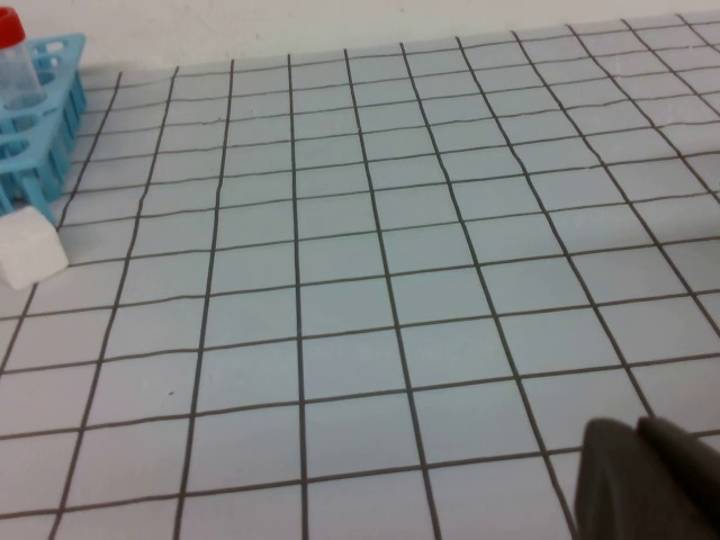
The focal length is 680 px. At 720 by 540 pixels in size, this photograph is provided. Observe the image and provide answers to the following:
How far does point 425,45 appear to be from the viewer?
1.789 feet

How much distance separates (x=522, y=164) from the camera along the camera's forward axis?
416 mm

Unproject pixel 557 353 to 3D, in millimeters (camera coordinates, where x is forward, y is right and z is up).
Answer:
(304, 92, -34)

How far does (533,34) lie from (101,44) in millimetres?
338

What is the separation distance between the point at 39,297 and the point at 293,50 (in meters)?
0.295

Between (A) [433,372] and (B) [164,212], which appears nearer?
(A) [433,372]

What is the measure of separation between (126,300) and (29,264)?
0.182ft

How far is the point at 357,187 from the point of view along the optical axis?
1.337ft

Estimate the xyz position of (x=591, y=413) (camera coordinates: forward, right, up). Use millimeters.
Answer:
(280, 98, -55)

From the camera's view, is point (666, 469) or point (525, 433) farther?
point (525, 433)

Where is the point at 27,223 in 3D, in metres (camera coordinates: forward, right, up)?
(0.354, -0.167, 0.029)

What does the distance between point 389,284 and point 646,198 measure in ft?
0.522

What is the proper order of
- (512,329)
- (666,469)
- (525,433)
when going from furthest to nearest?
1. (512,329)
2. (525,433)
3. (666,469)

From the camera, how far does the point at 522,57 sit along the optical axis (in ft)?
1.706

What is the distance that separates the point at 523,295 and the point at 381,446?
110 millimetres

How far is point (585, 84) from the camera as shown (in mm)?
484

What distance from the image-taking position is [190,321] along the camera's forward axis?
331mm

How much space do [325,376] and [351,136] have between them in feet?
0.671

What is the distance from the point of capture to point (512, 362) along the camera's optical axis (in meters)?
0.301

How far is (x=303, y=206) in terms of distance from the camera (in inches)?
15.58

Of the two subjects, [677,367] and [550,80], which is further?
[550,80]

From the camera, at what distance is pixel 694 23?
54.9cm

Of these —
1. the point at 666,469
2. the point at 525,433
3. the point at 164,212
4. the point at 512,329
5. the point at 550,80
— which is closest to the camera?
the point at 666,469
